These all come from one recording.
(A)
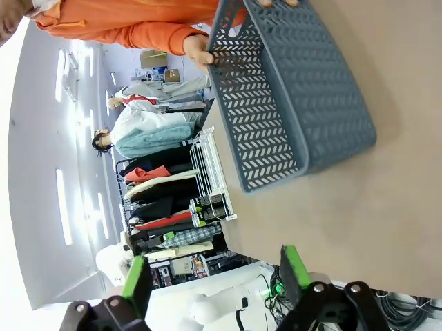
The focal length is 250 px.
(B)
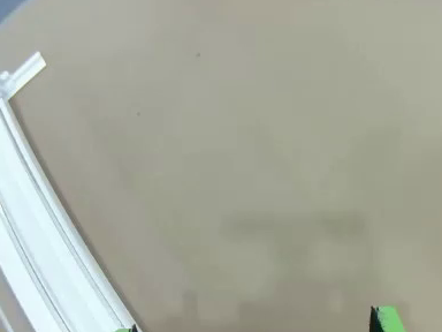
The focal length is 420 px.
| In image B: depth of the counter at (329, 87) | 25 centimetres. |
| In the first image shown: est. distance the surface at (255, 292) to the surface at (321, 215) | 70 centimetres. |
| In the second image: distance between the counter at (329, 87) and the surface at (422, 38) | 8 centimetres. |
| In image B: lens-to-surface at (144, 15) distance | 29 centimetres. |
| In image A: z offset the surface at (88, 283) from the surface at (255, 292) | 221 centimetres. |
